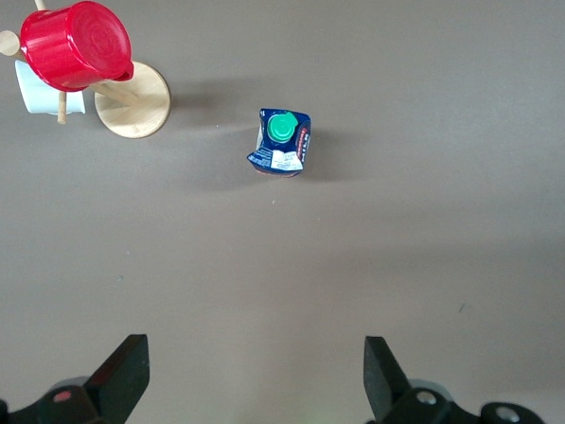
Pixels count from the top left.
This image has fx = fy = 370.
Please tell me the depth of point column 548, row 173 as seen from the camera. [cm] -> Estimated at 63.1cm.
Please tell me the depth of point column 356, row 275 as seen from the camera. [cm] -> Estimated at 65.1cm.
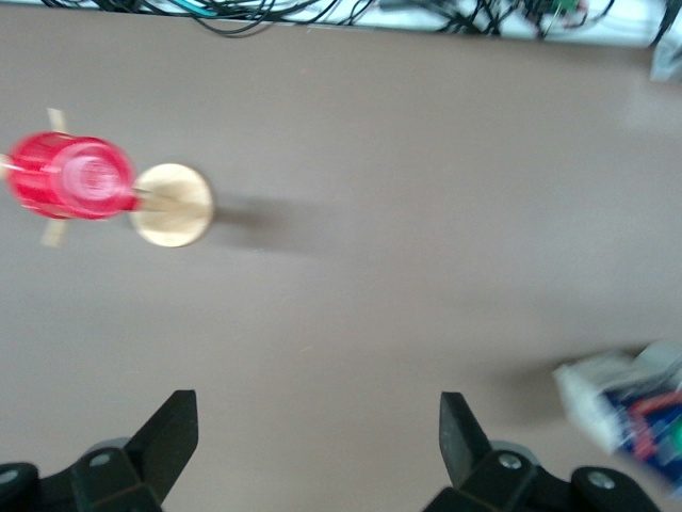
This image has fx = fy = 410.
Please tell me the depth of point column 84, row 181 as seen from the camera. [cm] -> Estimated at 33.0cm.
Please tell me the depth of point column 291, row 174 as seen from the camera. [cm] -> Estimated at 59.8cm.
